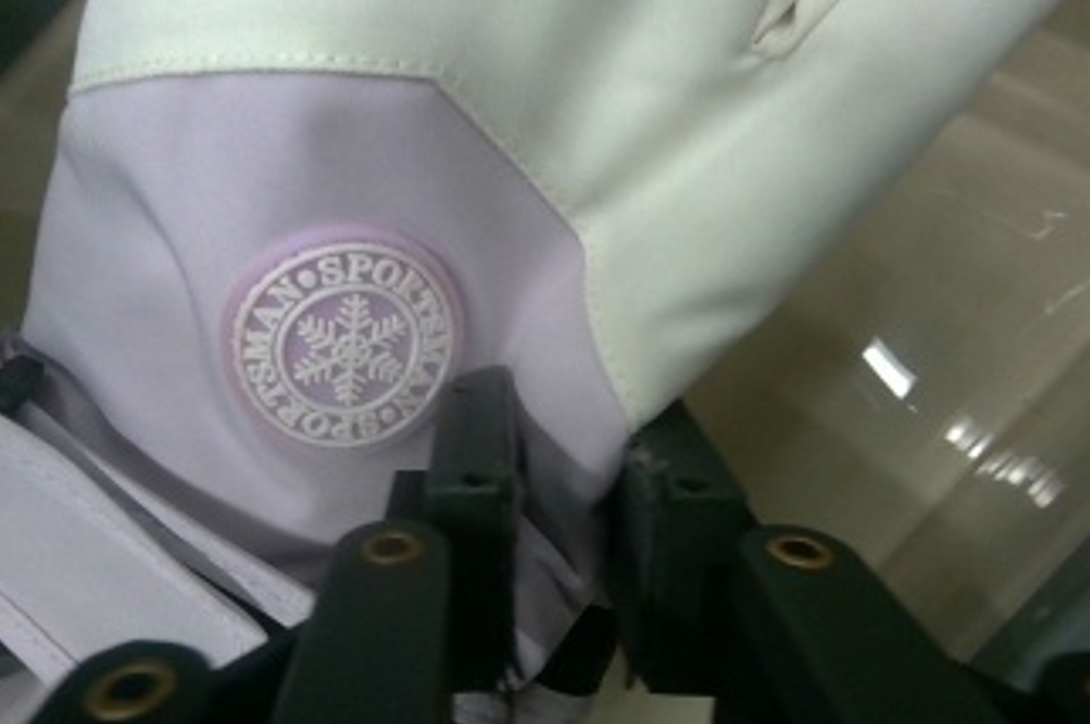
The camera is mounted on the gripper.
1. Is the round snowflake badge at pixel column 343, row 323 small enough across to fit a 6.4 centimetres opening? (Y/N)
Y
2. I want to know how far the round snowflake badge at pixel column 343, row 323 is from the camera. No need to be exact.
0.09 metres
